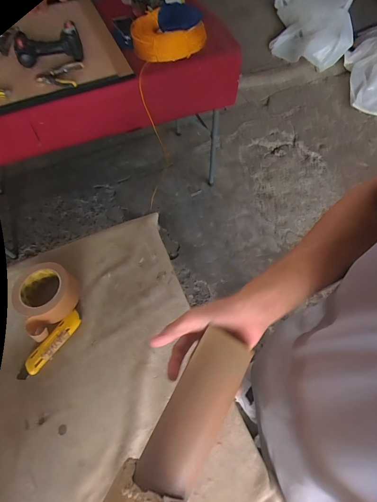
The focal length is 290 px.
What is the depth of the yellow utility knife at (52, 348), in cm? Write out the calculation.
Edges: (79, 313), (19, 379)
True size parallel to the image plane ≈ 16.8 cm
Size in the image = √((79 - 19)² + (379 - 313)²) = 89 px
Depth = focal length × true size / size in the image = 290 × 16.8 / 89 = 54.7 cm
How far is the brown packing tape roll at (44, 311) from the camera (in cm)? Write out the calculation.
Edges: (26, 329), (76, 279)
True size parallel to the image plane ≈ 13.9 cm
Size in the image = √((76 - 26)² + (329 - 279)²) = 71 px
Depth = focal length × true size / size in the image = 290 × 13.9 / 71 = 56.8 cm
